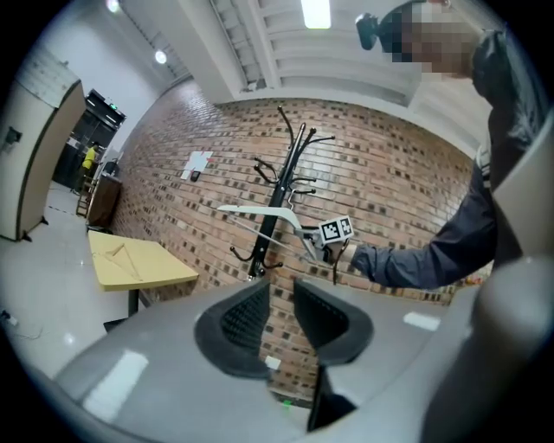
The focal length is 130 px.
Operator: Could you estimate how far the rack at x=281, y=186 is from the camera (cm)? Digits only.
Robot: 49.0
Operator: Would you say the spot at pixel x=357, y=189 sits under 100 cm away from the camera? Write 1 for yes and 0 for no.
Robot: 1
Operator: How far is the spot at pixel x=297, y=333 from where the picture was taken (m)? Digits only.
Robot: 0.576
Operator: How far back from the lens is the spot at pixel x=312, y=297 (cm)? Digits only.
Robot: 8.4
